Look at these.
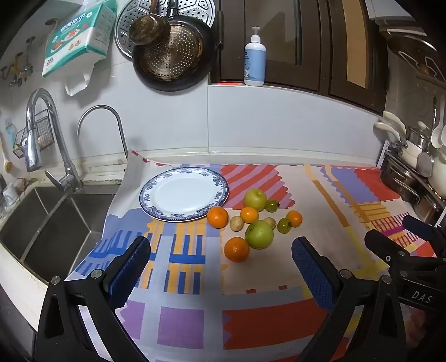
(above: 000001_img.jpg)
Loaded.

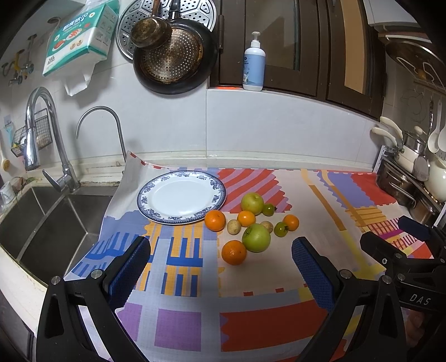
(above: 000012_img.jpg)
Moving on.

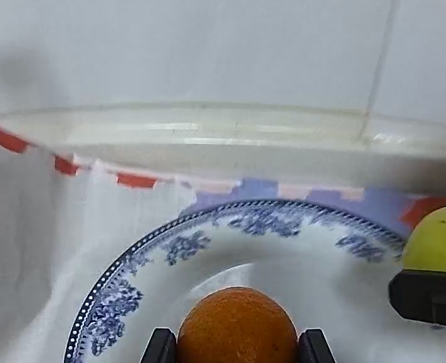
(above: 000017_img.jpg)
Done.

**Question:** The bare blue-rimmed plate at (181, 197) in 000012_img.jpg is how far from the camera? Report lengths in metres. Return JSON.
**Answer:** {"answer_m": 0.414}

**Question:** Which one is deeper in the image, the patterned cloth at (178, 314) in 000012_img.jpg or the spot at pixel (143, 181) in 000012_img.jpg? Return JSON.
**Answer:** {"answer": "spot at pixel (143, 181) in 000012_img.jpg"}

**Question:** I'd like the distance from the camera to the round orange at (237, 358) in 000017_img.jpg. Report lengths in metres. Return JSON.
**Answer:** {"answer_m": 0.102}

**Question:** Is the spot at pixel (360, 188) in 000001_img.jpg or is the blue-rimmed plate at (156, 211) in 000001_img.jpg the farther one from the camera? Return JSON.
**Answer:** {"answer": "spot at pixel (360, 188) in 000001_img.jpg"}

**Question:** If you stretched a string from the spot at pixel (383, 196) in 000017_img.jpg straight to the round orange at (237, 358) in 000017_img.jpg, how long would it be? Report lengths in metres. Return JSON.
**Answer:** {"answer_m": 0.200}

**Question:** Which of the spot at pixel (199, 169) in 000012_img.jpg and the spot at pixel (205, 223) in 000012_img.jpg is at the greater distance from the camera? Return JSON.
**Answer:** {"answer": "spot at pixel (199, 169) in 000012_img.jpg"}

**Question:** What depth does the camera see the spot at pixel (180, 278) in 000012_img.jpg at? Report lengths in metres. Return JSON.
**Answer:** {"answer_m": 0.241}

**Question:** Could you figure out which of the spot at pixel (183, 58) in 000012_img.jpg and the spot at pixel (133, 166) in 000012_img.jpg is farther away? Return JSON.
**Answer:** {"answer": "spot at pixel (133, 166) in 000012_img.jpg"}

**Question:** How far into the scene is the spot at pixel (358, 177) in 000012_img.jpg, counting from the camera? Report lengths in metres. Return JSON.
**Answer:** {"answer_m": 0.521}

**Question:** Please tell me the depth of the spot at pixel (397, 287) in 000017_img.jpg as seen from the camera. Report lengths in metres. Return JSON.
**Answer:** {"answer_m": 0.122}

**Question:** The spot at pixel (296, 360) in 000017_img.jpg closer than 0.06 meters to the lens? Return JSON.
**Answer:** {"answer": false}

